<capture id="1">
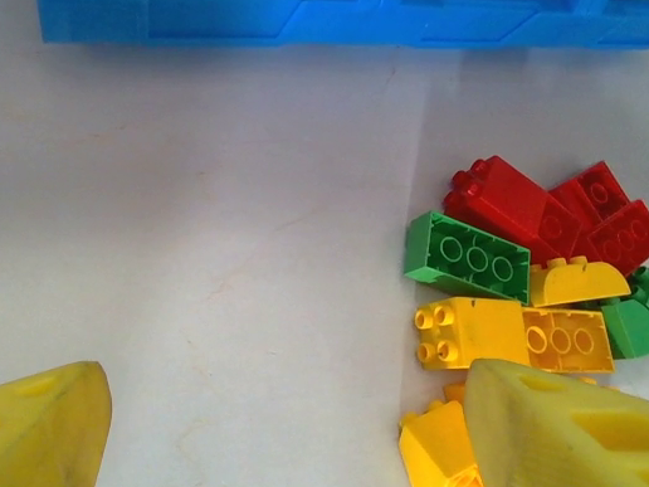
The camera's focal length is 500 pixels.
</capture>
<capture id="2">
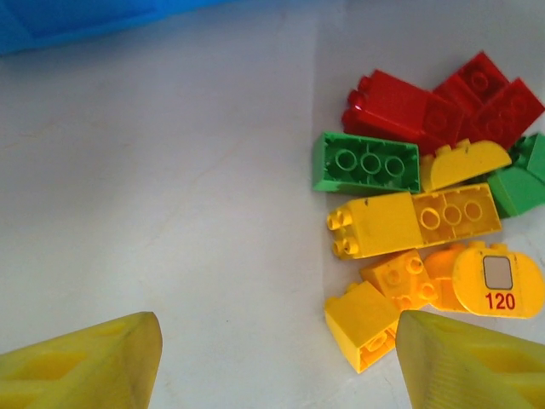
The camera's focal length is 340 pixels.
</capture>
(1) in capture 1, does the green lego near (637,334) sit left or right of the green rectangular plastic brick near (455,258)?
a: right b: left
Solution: a
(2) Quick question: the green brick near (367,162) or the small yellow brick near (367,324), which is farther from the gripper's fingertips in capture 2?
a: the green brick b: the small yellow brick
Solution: a
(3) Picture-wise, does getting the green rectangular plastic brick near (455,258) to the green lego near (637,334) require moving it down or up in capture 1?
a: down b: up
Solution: a
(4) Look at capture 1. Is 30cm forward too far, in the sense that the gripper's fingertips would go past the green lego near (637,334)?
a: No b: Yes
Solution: b
